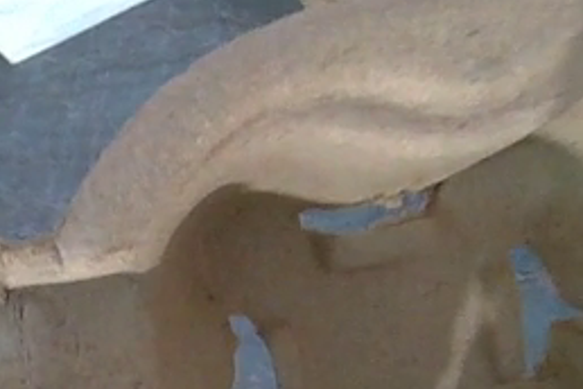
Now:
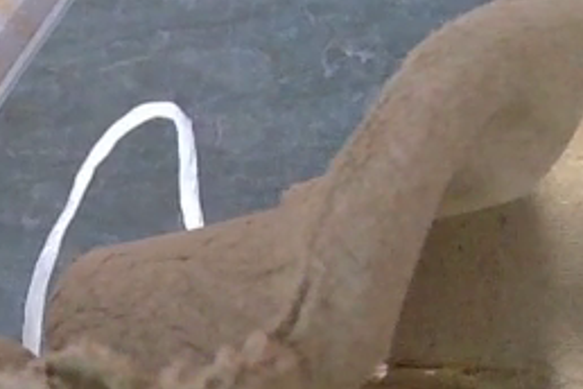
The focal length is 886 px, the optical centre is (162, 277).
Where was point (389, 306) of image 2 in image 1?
moved
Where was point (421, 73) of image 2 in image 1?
moved
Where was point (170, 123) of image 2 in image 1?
out of view
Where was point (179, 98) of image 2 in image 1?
out of view
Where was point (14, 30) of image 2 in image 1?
out of view
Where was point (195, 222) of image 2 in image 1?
out of view
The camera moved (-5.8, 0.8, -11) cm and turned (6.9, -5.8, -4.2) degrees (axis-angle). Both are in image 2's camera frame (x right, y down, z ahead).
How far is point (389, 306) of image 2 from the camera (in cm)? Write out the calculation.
In image 1: it moved, so can't triangulate
Estimated depth ~ 6.4 cm
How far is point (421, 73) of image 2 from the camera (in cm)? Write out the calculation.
In image 1: it moved, so can't triangulate
Estimated depth ~ 6.9 cm
